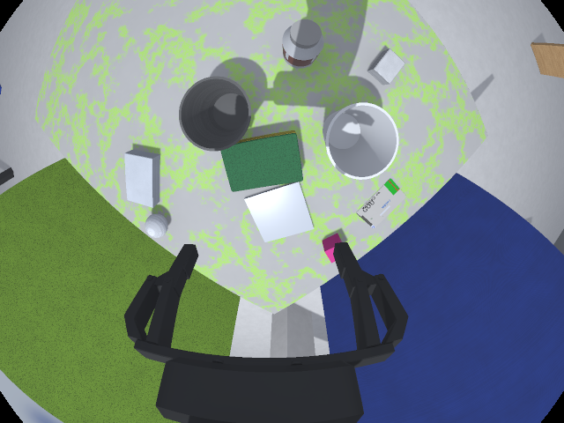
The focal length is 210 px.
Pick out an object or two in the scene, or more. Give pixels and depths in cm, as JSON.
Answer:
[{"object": "bottle", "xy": [302, 43], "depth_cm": 15.1}, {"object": "card", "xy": [382, 204], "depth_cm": 33.4}, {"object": "ball", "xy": [156, 226], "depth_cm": 31.8}, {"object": "cube", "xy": [330, 246], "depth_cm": 34.8}, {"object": "tile", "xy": [280, 211], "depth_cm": 34.0}, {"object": "sponge", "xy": [263, 161], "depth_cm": 26.8}]

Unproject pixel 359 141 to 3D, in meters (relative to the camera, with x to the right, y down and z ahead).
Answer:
(0.112, -0.102, 0.277)

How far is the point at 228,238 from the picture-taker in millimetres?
374

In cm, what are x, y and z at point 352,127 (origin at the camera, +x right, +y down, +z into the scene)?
(10.1, -12.1, 27.2)

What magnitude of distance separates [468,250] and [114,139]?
83.0cm

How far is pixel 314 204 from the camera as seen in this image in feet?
1.110

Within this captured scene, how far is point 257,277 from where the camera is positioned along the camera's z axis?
0.423 metres

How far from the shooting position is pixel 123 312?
0.385 m

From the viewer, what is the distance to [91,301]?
1.075 ft

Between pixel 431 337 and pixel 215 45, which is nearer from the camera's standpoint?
pixel 215 45

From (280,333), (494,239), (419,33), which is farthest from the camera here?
(280,333)

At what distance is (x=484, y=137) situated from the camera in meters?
0.257

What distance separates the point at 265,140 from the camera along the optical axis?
254 millimetres

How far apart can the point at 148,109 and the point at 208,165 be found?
5.62 inches

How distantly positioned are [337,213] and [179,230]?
0.295 m

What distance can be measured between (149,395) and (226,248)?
427mm

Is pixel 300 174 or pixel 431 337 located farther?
pixel 431 337

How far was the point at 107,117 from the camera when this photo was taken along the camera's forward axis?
25.5 centimetres
